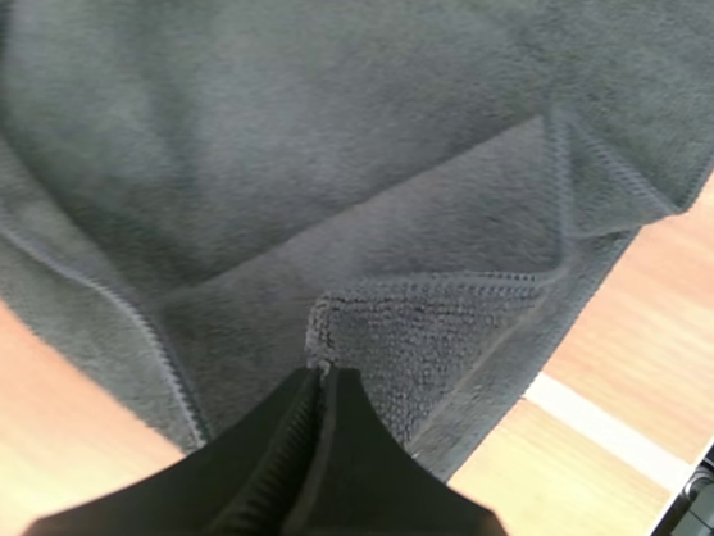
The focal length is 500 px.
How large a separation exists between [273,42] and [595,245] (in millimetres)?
144

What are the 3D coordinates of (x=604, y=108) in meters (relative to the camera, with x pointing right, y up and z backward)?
(0.092, 0.059, -0.179)

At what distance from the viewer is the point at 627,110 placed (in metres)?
0.179

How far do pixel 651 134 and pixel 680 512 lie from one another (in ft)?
2.492

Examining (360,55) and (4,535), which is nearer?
(360,55)

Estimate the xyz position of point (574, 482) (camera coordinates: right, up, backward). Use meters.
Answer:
(0.085, -0.084, -0.191)

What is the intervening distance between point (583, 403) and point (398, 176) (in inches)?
4.48

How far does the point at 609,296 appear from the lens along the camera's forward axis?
187mm

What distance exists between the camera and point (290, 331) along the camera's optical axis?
7.30 inches

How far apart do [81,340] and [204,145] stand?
0.091m

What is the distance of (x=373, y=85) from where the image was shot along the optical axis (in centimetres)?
18.8

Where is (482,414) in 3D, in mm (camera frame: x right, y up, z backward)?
(48, -56, -189)

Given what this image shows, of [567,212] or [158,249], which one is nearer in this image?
[567,212]

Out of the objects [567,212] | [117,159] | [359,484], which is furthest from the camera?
[117,159]

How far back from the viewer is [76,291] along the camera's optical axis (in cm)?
19.8

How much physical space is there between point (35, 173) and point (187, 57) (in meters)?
0.076

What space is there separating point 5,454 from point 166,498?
0.651ft

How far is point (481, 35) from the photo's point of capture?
0.598 feet

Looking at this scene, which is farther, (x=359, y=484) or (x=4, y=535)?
(x=4, y=535)

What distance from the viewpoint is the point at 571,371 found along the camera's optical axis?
190mm

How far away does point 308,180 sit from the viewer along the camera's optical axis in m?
0.191

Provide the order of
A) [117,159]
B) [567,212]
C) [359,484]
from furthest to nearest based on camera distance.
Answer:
1. [117,159]
2. [567,212]
3. [359,484]

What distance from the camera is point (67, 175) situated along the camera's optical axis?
200 mm
